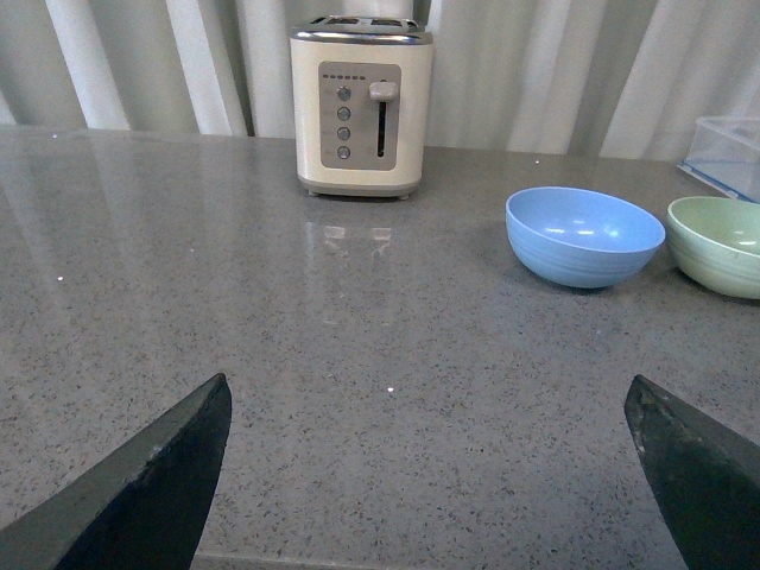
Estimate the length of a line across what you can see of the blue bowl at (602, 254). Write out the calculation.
Physical span ≈ 11.4 cm
Edges: (506, 220), (650, 256)
Span in pixels = √((650 - 506)² + (256 - 220)²) = 148 px
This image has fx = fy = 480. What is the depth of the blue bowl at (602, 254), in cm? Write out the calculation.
Depth = focal length × physical span / span in pixels = 480 × 11.4 / 148 = 37.0 cm
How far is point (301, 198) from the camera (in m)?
0.57
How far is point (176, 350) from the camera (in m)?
0.33
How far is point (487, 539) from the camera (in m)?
0.22
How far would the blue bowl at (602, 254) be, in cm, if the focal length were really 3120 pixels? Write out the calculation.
Depth = focal length × physical span / span in pixels = 3120 × 11.4 / 148 = 240.3 cm
